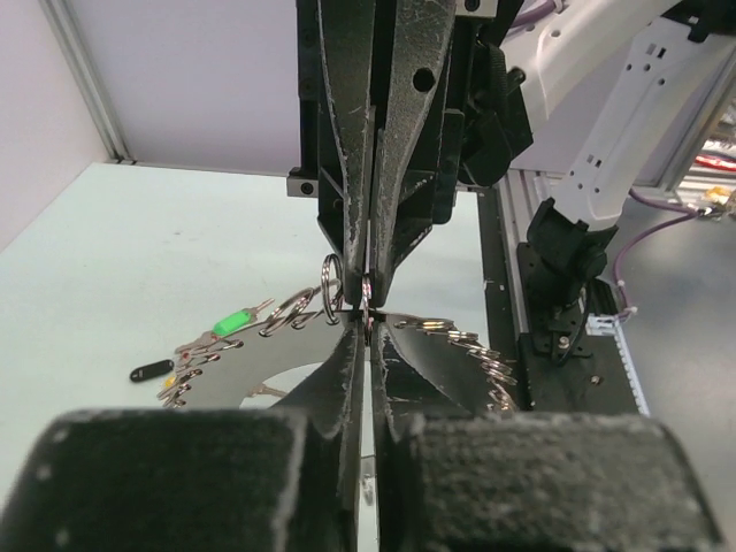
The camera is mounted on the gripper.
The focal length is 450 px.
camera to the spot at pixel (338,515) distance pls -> about 2.4 in
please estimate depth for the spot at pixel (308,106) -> about 7.5 in
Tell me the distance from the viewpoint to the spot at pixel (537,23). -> about 11.8 in
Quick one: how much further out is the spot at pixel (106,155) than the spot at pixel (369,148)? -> about 27.6 in
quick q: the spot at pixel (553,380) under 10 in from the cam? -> no
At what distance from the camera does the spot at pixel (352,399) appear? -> about 3.5 in
